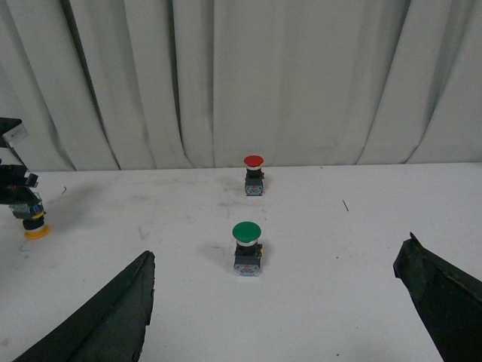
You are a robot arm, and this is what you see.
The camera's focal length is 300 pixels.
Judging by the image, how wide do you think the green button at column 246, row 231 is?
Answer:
0.037 meters.
